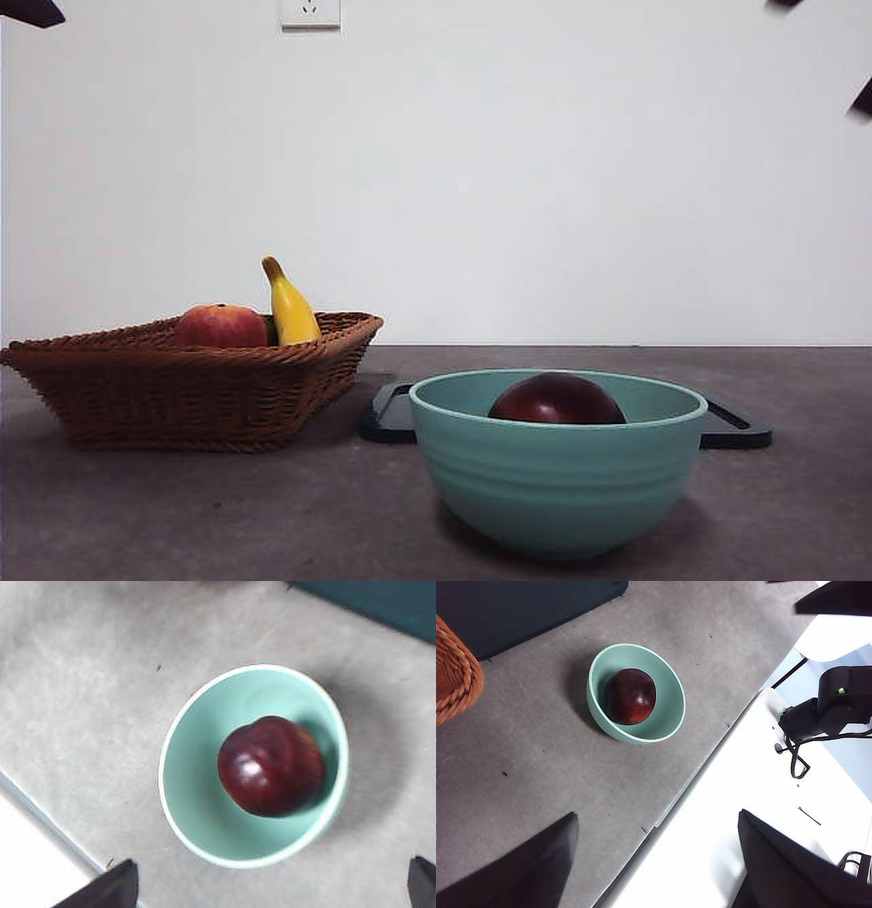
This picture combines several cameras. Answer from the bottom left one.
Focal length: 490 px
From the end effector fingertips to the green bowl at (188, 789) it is 0.191 m.
